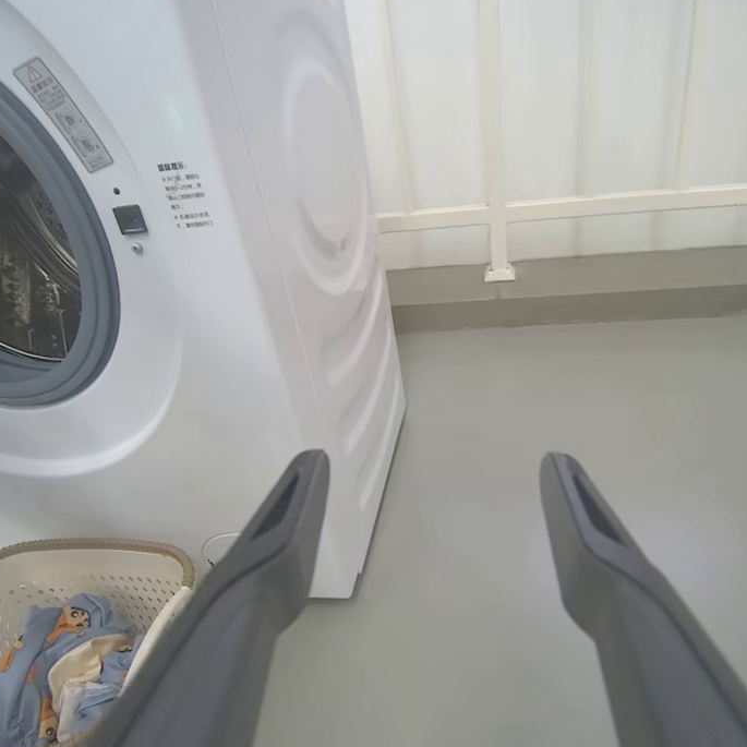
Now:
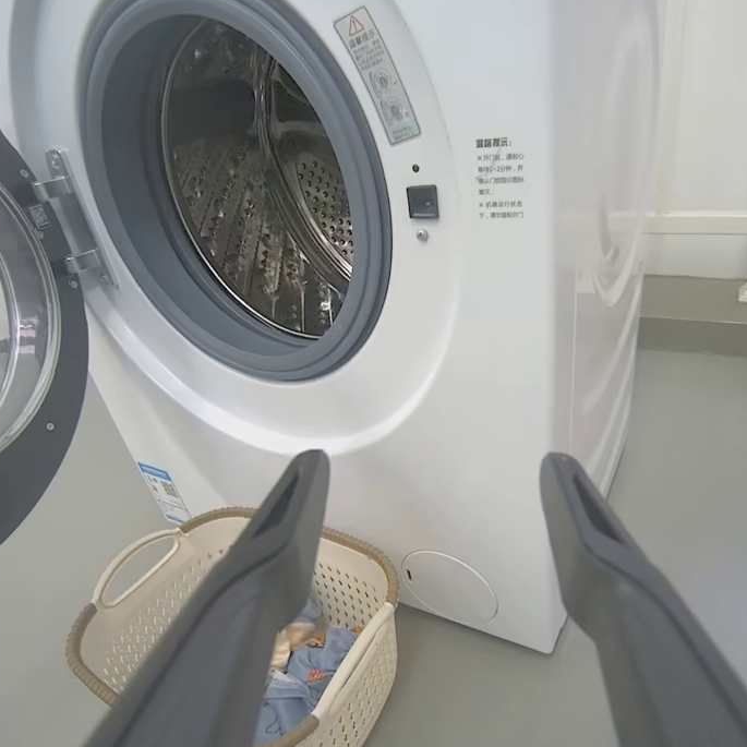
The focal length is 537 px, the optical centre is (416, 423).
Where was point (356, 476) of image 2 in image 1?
[129, 484]
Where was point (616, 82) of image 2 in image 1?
[289, 109]
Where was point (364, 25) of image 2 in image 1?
[42, 73]
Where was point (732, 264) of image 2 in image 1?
[479, 251]
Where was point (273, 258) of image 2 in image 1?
[21, 290]
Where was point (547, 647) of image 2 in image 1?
[345, 592]
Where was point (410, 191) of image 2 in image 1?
[117, 211]
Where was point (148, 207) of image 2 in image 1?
out of view
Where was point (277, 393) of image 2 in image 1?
[35, 418]
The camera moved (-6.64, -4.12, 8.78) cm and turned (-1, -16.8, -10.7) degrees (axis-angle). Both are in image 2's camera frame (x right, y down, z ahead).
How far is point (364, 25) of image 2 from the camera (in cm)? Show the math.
Match in image 1: (42, 73)
Lens distortion: too large to triangulate
Estimated depth ≈ 33.0 cm
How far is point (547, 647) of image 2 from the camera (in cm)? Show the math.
Match in image 1: (345, 592)
Lens distortion: small
Without the rotation = (345, 592) rotated by (1, 16.8, 10.7) degrees = (473, 580)
Parallax in x = 473 - 547 = -74 px
Pixels from centre = 473 - 416 = 57 px
Depth = (focal length × move right - pixels from centre × move ahead) / parallax = (537 × (-6.64) - 57 × 8.78) / (-74) = (-3565.68 - 500.46) / (-74) = -4066.14 / (-74) = 54.9 cm
